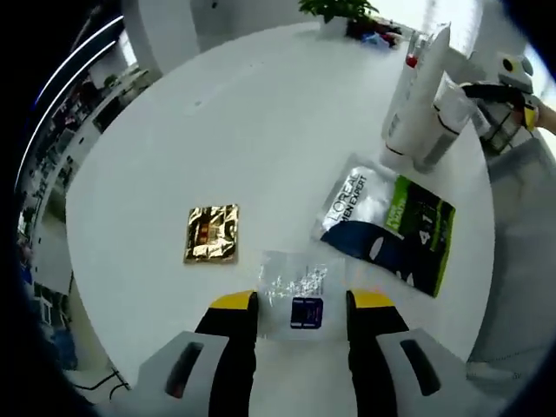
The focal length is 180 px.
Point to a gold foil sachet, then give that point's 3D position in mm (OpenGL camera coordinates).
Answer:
[212,232], at (-86, -18, -176)

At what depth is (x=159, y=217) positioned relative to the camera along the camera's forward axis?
187 mm

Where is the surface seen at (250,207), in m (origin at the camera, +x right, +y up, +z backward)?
(-0.047, 0.008, -0.187)

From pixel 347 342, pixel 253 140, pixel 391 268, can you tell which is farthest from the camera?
pixel 253 140

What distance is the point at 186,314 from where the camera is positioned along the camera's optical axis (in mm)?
141

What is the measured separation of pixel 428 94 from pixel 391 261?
157 millimetres

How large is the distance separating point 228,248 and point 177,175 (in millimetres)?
139

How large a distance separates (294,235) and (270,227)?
25mm

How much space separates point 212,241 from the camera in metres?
0.172

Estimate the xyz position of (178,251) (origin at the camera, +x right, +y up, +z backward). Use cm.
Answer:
(-12.9, -4.0, -16.9)

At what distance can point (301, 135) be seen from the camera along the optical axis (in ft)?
0.750

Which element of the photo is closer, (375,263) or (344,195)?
(375,263)

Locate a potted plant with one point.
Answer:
(339, 9)

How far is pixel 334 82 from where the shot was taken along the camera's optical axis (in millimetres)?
299

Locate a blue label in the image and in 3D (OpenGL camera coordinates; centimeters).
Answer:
[306,314], at (0.7, -6.6, -10.9)

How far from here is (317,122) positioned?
24.0 centimetres

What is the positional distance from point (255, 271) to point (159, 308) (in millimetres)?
128

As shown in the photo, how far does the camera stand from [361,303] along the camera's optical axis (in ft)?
0.277

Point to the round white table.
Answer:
[261, 113]

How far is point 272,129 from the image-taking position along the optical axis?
23.6 centimetres

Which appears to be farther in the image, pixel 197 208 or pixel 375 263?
pixel 197 208
